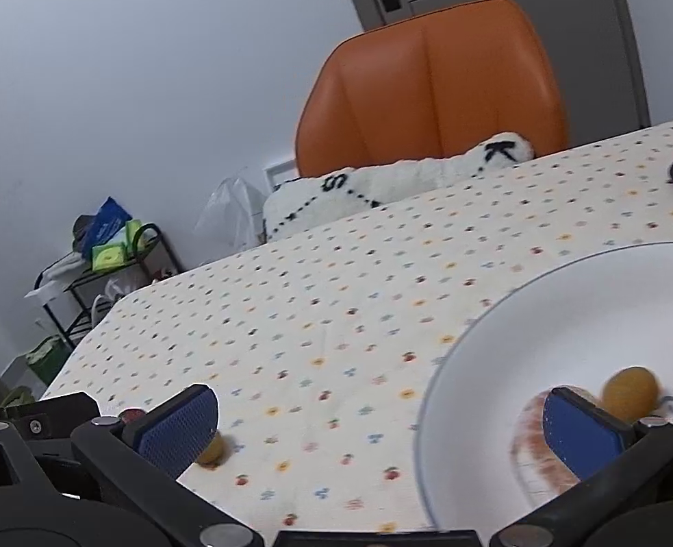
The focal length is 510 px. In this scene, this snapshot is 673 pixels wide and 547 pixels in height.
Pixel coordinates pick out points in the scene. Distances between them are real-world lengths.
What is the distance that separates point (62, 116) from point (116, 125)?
260mm

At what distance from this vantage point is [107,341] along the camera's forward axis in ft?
1.674

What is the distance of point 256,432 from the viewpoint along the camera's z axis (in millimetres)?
300

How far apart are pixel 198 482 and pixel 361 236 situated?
28.1 cm

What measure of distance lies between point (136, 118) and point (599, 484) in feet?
6.402

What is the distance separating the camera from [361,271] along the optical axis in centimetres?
42.5

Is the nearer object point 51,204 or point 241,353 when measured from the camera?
point 241,353

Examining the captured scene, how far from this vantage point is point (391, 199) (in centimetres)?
74.5

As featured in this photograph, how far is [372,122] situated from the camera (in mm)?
833

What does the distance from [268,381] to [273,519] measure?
117 millimetres

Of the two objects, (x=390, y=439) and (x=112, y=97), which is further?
(x=112, y=97)

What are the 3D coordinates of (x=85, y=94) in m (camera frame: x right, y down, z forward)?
(-0.972, -0.676, 1.709)

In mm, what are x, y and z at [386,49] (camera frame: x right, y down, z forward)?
(79, -376, 799)

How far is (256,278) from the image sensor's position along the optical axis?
0.495 metres

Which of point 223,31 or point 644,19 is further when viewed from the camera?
point 223,31

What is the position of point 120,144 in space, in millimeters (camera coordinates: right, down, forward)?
(-836, -487, 1803)

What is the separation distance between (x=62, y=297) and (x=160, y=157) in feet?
2.506

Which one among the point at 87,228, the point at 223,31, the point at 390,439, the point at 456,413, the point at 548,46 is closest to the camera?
the point at 456,413

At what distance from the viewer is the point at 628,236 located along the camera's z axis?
1.030 feet

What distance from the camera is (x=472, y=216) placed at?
43.0cm

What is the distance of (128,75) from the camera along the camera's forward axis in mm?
1665

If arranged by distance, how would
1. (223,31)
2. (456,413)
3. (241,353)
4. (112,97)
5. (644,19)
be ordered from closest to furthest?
(456,413), (241,353), (644,19), (223,31), (112,97)

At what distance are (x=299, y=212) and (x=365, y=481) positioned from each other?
24.38 inches
